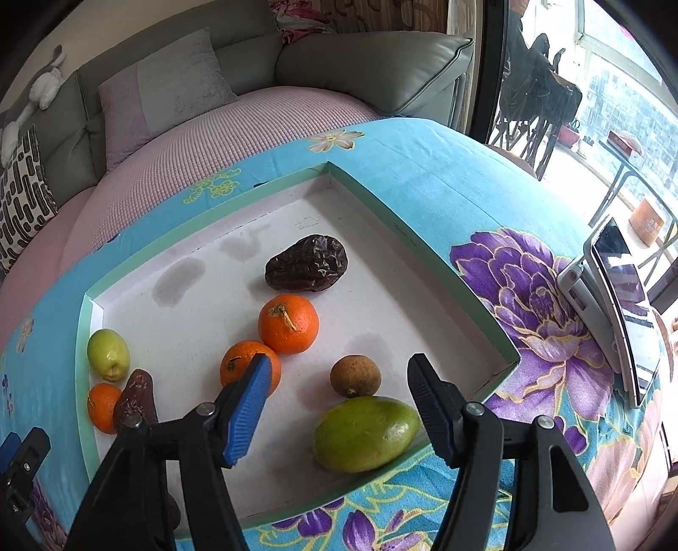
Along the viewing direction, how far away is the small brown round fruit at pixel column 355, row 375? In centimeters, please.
Around 12.8 cm.
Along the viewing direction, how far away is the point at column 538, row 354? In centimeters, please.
Around 14.0 cm.
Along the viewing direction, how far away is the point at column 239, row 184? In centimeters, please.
Around 27.3 cm.
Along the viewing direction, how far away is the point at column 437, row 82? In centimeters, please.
Around 36.2 cm.
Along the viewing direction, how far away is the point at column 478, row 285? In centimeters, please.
Around 17.2 cm.
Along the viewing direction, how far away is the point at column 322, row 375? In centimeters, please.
Around 15.0 cm.
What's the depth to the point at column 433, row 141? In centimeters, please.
Around 29.5 cm.
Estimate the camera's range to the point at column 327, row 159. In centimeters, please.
Around 28.2 cm.
